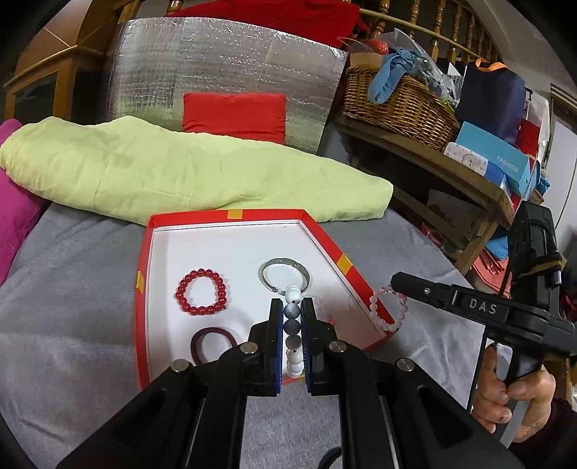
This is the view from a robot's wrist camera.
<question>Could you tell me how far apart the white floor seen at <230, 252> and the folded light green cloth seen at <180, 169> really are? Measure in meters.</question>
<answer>A straight line from the white floor seen at <230, 252> to the folded light green cloth seen at <180, 169> would be 0.169m long.</answer>
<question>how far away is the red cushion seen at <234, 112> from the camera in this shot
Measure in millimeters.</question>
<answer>Seen from the camera, the red cushion seen at <234, 112> lies at a depth of 700mm.</answer>
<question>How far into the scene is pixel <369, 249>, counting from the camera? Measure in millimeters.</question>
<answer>Pixel <369, 249> lies at roughly 414mm from the camera.</answer>
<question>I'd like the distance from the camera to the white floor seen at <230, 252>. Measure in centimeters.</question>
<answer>In camera coordinates, the white floor seen at <230, 252> has a depth of 30.0cm.</answer>
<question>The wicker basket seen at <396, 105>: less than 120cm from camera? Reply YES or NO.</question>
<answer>YES.</answer>
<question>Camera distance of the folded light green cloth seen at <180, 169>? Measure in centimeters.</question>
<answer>The camera is separated from the folded light green cloth seen at <180, 169> by 31.9cm.</answer>
